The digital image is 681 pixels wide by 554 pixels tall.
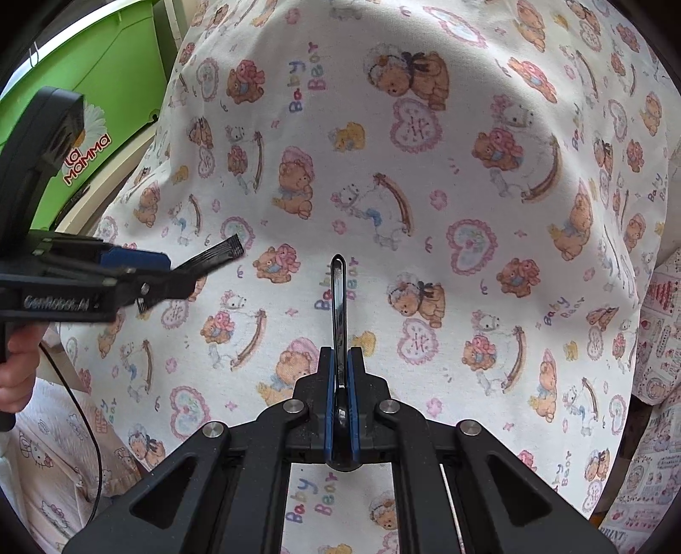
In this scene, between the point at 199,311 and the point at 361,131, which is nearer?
the point at 361,131

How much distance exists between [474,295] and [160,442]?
229 mm

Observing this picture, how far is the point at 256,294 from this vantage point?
16.8cm

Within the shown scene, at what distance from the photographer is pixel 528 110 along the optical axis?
70 millimetres

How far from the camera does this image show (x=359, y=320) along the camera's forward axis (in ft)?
0.51

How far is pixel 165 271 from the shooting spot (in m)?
0.13

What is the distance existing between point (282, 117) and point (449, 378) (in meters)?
0.18

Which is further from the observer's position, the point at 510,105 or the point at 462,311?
the point at 462,311

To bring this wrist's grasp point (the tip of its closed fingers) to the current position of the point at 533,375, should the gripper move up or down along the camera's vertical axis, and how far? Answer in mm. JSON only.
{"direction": "down", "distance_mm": 20}

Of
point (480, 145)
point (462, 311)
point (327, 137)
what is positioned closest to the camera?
point (480, 145)

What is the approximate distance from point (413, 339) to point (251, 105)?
175 mm

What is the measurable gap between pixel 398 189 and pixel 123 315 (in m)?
0.23

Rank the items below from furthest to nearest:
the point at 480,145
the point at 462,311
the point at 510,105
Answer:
the point at 462,311
the point at 480,145
the point at 510,105

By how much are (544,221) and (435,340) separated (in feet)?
0.31

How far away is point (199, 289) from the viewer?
171mm

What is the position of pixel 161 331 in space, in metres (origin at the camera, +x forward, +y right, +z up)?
(0.157, -0.131, -0.032)

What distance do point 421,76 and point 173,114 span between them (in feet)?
0.65

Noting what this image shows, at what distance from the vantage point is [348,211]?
152mm

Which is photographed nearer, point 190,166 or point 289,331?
point 289,331

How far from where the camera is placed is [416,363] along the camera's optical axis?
14.3cm

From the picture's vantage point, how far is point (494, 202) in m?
0.11

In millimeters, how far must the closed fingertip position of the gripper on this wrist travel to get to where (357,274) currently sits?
60

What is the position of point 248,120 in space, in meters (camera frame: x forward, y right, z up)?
(0.135, -0.058, 0.106)

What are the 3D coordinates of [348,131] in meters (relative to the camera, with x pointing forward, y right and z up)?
(0.116, 0.004, 0.079)

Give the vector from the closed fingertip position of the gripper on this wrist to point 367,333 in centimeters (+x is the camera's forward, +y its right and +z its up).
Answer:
(2.3, 1.5, 0.9)

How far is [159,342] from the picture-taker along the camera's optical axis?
0.501ft

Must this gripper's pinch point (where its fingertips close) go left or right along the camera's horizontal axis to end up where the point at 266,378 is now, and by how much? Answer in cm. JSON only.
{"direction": "left", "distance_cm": 4.4}
